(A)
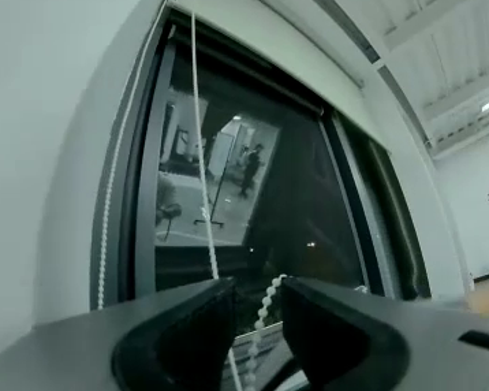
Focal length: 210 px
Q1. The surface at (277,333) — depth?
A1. about 0.365m

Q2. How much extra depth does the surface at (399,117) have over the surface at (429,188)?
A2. about 0.157m

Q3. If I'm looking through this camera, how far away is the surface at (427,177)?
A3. about 0.967m

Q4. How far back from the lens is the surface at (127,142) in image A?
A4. about 0.283m

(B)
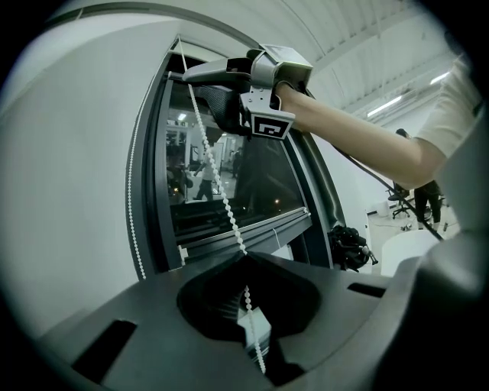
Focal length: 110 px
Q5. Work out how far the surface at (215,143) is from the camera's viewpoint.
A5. about 0.372m

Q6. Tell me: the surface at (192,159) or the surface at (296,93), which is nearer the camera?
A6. the surface at (296,93)

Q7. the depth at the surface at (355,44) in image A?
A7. about 1.057m

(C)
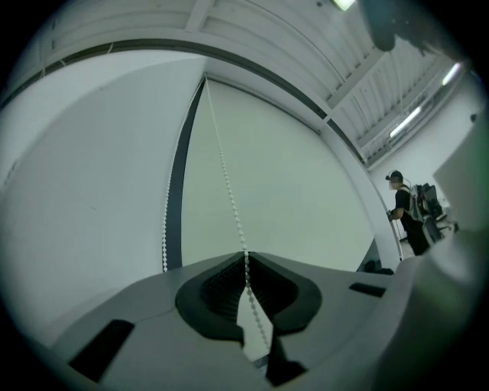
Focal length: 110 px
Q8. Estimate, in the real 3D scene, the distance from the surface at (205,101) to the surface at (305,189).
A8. about 0.658m

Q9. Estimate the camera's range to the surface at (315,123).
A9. about 1.108m

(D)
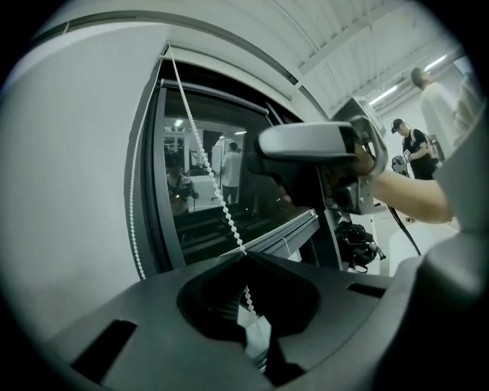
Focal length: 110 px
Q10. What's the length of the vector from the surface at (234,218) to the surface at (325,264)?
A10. about 0.660m

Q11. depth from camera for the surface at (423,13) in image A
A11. about 0.867m

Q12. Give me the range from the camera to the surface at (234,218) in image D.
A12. about 0.335m

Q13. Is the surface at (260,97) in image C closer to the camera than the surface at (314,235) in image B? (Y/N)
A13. N

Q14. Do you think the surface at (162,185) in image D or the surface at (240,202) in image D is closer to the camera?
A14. the surface at (162,185) in image D

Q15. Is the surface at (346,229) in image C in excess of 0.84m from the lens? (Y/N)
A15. N

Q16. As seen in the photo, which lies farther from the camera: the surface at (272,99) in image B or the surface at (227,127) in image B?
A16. the surface at (227,127) in image B

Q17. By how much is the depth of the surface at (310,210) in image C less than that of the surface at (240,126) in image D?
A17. 0.076m

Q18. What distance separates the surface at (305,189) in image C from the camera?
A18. about 0.464m

